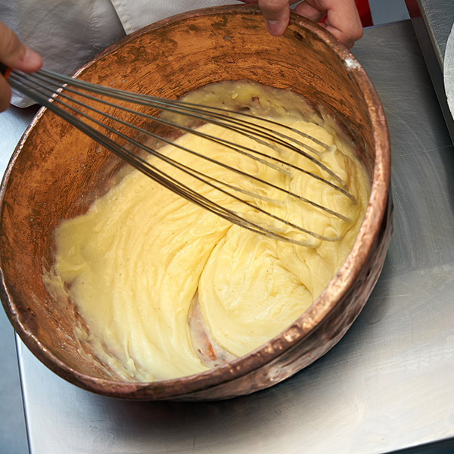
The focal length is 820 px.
Measured point to point, the surface at [56, 256] and the wire whisk near [171, 169] are 10.5 cm apart.
In this image, the depth of the surface at [56, 256] is roughly 56.1 cm.
The surface at [448, 350] has a depth from the camera of 50.4 cm.
